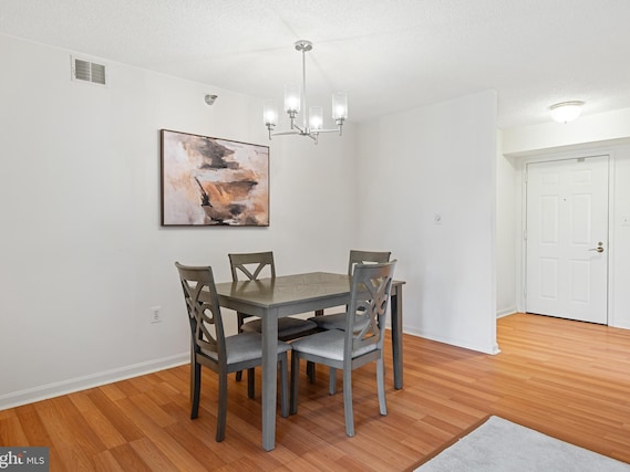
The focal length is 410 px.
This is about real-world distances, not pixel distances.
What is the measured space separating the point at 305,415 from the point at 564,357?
2.53m

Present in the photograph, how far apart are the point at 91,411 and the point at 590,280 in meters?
5.27

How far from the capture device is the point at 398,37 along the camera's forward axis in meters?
2.72

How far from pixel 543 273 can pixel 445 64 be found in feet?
11.3

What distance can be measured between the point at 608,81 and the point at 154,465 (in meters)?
4.39

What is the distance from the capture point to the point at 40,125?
2.86 metres

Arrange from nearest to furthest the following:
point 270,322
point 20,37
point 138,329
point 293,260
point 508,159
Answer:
1. point 270,322
2. point 20,37
3. point 138,329
4. point 293,260
5. point 508,159

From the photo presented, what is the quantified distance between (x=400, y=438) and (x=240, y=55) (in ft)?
9.13

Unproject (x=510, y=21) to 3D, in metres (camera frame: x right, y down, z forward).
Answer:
(1.21, -1.33, 2.50)

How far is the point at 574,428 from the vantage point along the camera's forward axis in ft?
7.70

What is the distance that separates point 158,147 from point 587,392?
147 inches

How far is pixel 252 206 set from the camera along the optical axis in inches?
156

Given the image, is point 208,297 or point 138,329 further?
point 138,329

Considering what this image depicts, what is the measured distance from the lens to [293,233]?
4.39 metres

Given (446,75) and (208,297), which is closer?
(208,297)

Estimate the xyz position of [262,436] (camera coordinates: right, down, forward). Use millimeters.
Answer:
(-278, 1075, 2210)

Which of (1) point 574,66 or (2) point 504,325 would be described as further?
(2) point 504,325

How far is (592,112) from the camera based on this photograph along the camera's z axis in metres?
4.38

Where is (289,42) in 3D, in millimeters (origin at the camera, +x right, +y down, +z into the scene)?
(-173, -1331, 2822)

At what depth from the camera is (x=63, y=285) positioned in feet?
9.72

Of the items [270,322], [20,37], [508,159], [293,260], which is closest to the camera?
[270,322]

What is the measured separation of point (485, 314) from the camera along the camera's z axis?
3.80 m

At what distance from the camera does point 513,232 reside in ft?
17.9
